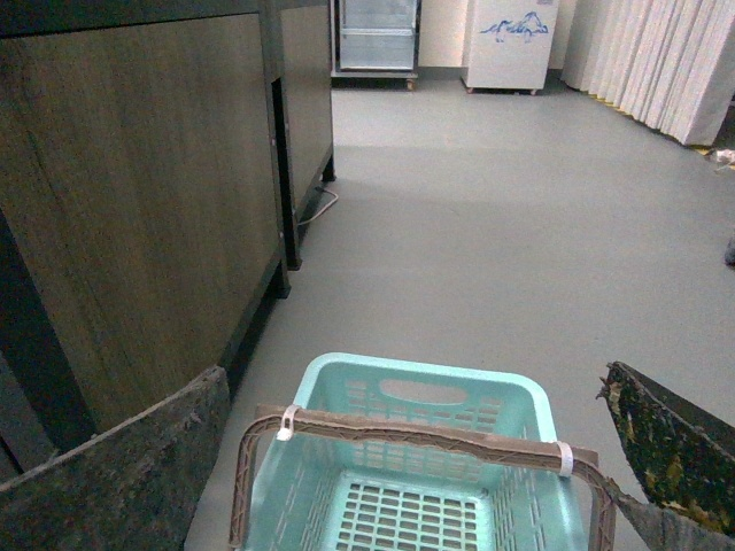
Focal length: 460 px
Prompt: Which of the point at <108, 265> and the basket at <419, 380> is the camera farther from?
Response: The basket at <419, 380>

